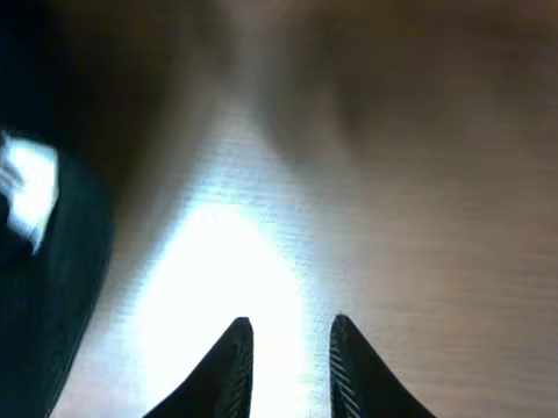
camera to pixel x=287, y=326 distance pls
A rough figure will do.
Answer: 6in
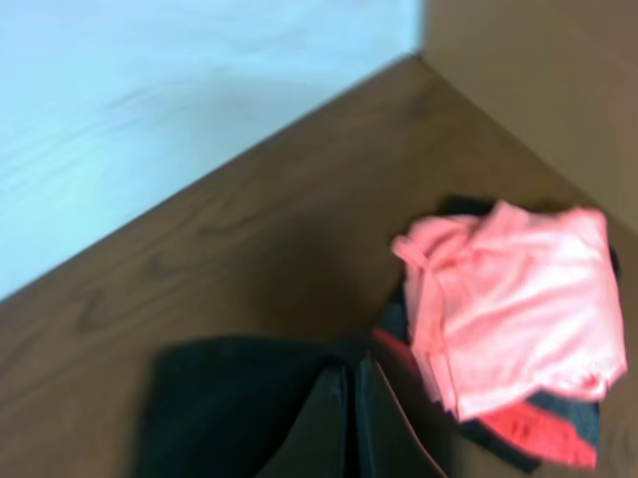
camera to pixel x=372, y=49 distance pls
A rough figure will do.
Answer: 23in
